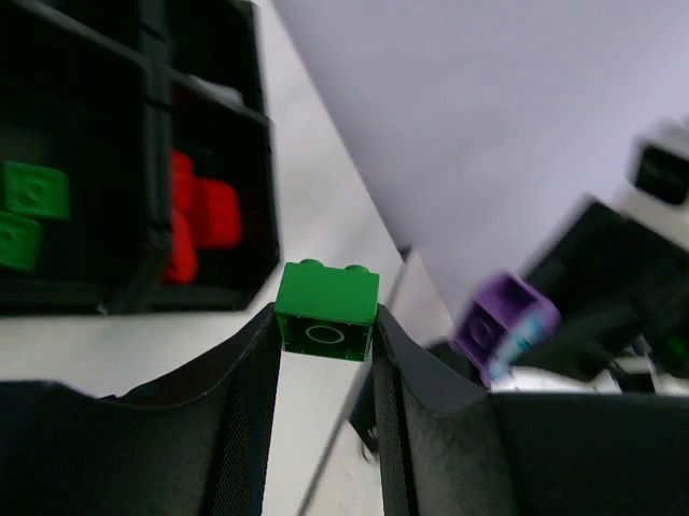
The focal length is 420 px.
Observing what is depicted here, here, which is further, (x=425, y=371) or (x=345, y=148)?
(x=345, y=148)

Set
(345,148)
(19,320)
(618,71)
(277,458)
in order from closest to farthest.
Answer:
(19,320)
(277,458)
(618,71)
(345,148)

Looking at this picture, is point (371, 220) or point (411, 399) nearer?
point (411, 399)

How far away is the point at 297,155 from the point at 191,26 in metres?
0.195

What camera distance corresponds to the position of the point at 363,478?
0.533m

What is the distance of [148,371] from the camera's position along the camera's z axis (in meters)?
0.335

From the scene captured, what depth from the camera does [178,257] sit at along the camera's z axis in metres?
0.338

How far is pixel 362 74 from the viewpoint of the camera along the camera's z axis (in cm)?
64.5

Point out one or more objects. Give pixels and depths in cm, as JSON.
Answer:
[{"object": "green lego", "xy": [327, 310], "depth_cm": 13.0}]

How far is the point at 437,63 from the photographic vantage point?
0.604 metres

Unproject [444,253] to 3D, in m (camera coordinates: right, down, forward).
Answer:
(0.190, -0.014, 0.794)

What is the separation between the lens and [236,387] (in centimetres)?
8.5

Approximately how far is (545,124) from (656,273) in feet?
1.426

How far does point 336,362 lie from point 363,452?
0.393 feet

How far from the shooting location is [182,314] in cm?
37.2

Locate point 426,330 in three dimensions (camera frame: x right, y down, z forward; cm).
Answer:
(15.6, 13.0, 78.5)

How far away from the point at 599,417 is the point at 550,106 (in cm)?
66.3

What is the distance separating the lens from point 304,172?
1.904 feet
